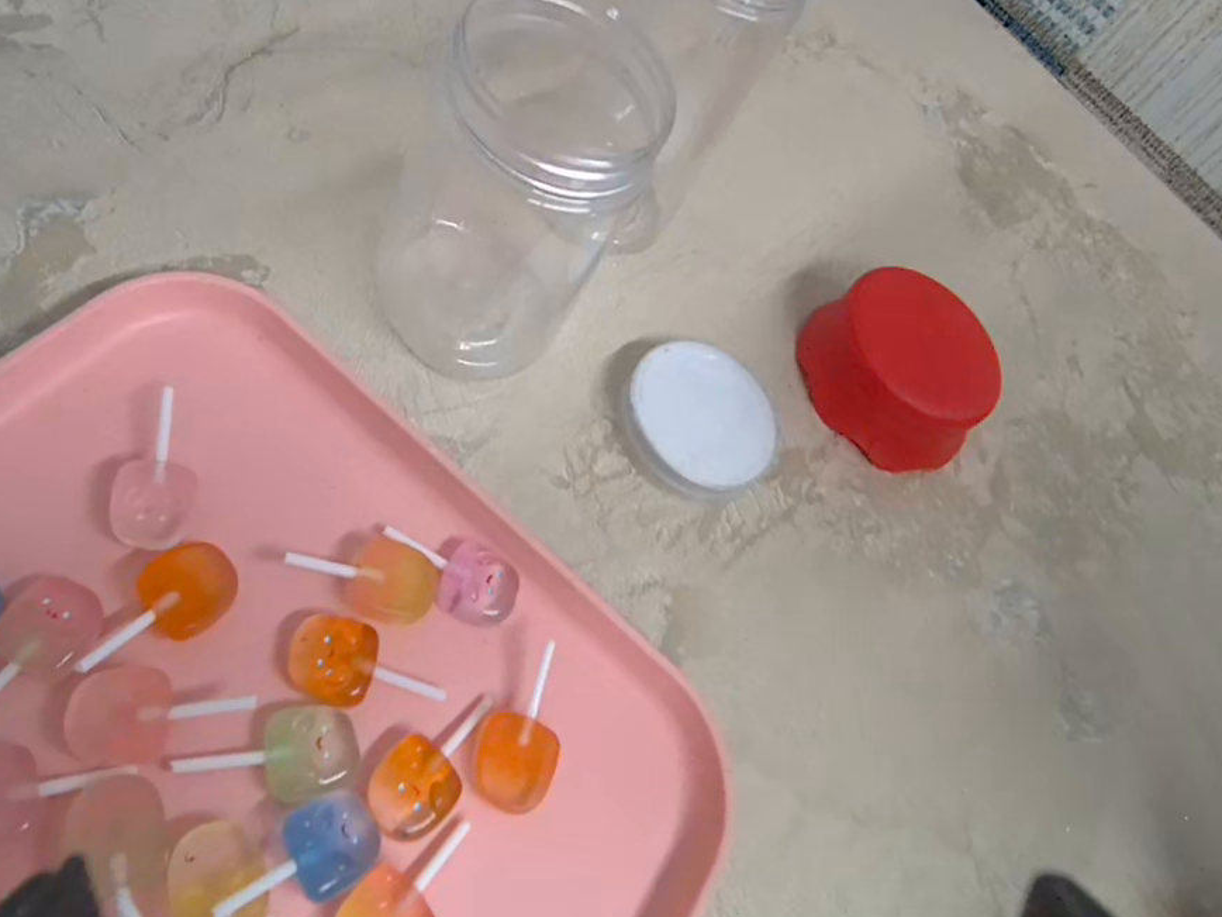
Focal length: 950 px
Width across the red lid at 898,362, please. Answer in centimetres. 6.5
Estimate the white lid at 701,419's real width, not how big it looks in the image. Answer in centimetres. 5.9
Where along the depth axis is the pink tray, counting from the camera, in centimetres? 24.0
Estimate how far from the lens the white lid at 701,419 is. Answer in centimetres. 31.7
